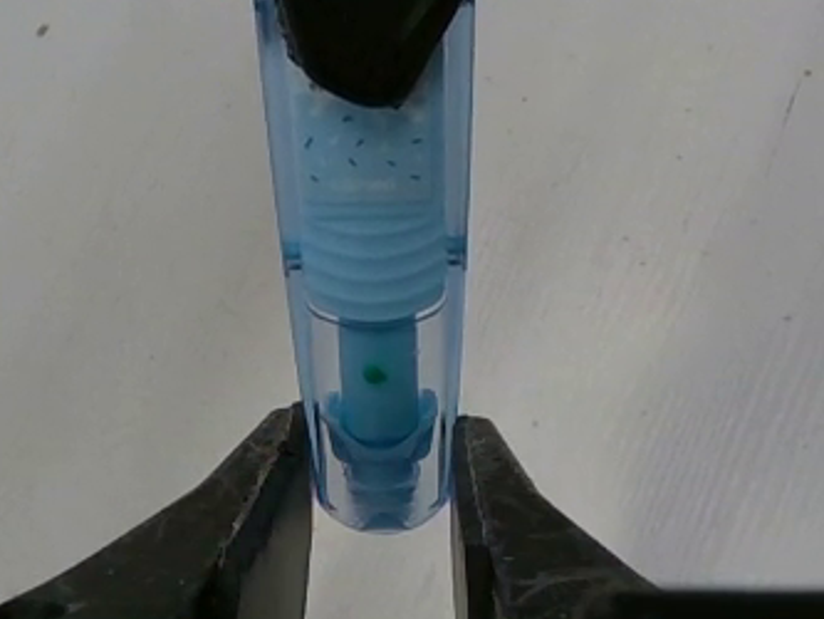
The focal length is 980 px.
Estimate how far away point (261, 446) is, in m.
0.128
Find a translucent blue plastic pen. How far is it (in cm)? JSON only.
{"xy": [369, 181], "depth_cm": 12.5}
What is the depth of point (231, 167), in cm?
38.8
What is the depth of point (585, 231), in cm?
33.7
